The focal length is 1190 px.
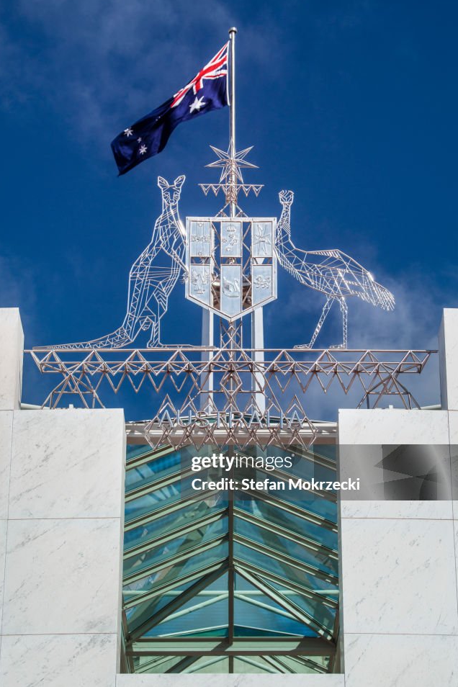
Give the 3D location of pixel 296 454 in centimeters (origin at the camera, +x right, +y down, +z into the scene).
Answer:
(113, 186, 2002)

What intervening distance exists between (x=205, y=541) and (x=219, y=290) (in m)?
4.66

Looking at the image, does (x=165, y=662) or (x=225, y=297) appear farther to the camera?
(x=165, y=662)

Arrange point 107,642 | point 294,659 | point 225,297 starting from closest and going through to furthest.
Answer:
point 107,642, point 225,297, point 294,659

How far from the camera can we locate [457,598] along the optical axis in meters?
17.8

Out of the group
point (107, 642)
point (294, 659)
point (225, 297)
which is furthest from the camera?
point (294, 659)

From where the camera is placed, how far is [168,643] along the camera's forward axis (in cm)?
2379

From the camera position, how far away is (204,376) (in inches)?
793

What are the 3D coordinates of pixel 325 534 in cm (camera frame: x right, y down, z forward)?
(170, 337, 2100)

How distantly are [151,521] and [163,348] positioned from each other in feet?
10.4

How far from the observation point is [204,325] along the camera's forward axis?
77.7ft

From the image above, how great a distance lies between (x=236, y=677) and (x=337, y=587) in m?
5.50

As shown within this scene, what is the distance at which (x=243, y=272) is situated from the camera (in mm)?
21115

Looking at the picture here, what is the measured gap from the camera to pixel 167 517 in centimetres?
2089

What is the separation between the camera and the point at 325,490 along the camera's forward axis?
65.1ft

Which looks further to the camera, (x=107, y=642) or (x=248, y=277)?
(x=248, y=277)

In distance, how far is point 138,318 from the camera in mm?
21960

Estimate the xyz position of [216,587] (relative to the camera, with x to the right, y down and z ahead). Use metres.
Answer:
(-0.25, 4.86, 23.66)

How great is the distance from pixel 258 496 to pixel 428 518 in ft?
12.1

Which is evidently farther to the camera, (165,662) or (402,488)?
(165,662)

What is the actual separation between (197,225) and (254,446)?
13.2 ft

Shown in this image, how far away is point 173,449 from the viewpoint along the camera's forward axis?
65.6 feet

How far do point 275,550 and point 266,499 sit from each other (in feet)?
4.92
